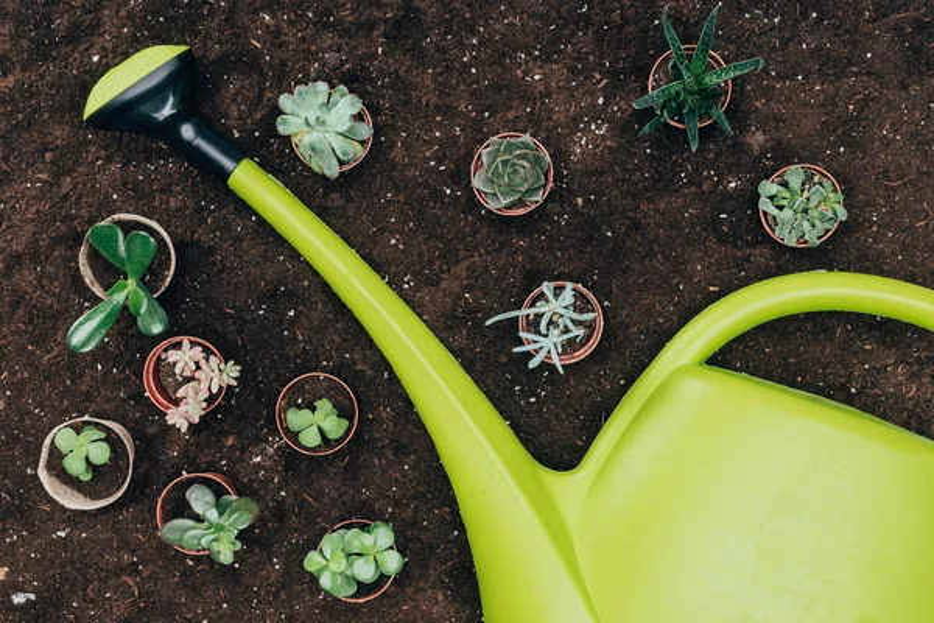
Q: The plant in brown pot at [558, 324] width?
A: 3.1 inches
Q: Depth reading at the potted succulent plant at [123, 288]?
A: 27.1 inches
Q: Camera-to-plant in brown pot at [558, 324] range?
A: 28.5 inches
